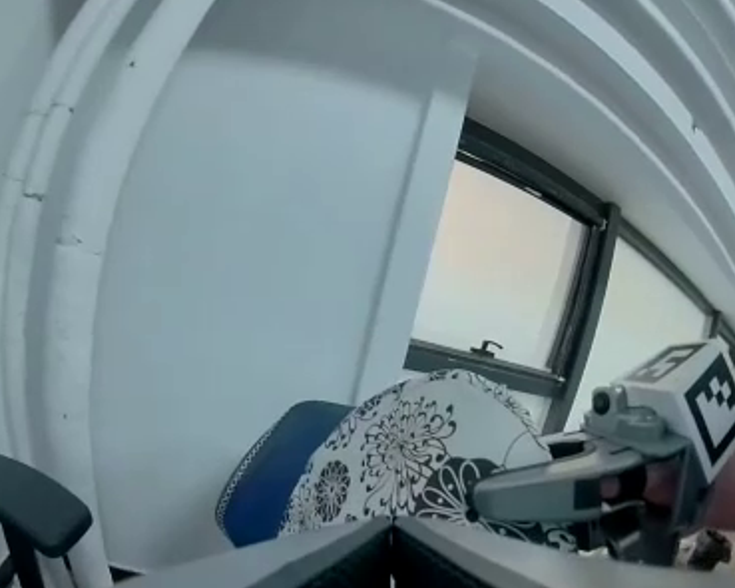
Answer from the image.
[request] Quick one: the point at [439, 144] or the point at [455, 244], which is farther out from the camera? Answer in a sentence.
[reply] Seen from the camera, of the point at [455, 244] and the point at [439, 144] the further one is the point at [455, 244].
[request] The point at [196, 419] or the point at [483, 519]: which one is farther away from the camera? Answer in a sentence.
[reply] Of the pair the point at [196, 419] and the point at [483, 519], the one farther out is the point at [196, 419].
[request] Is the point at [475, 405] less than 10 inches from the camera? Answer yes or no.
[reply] Yes
